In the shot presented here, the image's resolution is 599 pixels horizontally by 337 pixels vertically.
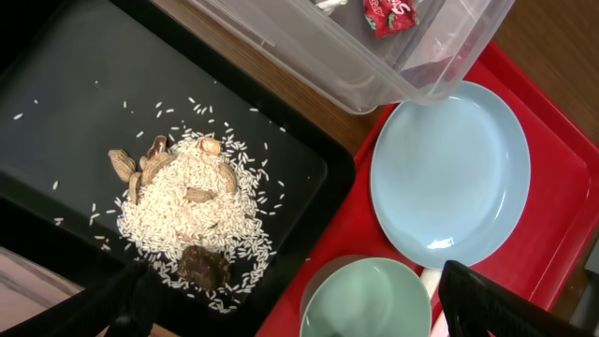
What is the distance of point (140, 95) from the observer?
239 millimetres

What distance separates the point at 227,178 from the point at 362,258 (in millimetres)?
130

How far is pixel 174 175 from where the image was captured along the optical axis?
0.24m

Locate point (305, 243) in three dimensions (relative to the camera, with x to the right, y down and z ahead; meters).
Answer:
(0.005, 0.061, 0.250)

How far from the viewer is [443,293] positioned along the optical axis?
0.306 feet

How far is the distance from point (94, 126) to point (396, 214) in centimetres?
27.2

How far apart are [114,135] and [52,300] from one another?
0.455 feet

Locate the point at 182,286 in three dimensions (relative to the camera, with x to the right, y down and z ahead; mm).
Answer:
(-99, 99, 255)

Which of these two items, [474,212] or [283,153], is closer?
[283,153]

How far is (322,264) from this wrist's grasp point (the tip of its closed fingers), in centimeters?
19.9

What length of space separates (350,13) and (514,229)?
29.2 centimetres

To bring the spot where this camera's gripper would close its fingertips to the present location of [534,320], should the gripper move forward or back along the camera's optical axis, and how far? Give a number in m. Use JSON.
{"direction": "back", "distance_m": 0.036}

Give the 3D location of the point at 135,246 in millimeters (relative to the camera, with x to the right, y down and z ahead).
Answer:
(-133, 62, 244)

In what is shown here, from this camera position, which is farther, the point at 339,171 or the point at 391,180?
the point at 391,180

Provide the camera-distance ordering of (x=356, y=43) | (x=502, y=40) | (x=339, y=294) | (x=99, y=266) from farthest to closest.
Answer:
1. (x=502, y=40)
2. (x=339, y=294)
3. (x=99, y=266)
4. (x=356, y=43)

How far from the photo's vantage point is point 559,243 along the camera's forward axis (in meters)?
0.35

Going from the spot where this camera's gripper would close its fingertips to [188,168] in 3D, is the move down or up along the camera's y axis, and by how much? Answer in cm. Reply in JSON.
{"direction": "up", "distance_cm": 3.5}

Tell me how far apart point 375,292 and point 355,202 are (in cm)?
9.3

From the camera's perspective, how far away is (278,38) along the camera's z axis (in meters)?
0.26

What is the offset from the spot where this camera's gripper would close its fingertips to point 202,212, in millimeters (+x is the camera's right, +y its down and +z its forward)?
(-78, 1, 153)

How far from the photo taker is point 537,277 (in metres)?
0.35

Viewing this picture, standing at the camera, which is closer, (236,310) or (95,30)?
(95,30)

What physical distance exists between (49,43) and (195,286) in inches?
8.61

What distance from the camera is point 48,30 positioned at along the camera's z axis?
222 mm

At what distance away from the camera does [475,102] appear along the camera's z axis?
1.010ft

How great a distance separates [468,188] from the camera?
31.7cm

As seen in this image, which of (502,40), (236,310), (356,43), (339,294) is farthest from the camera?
(502,40)
